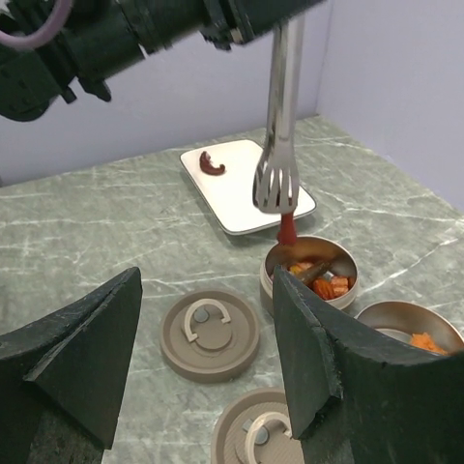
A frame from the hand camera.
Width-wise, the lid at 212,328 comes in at four inches.
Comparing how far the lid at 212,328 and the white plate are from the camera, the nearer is the lid.
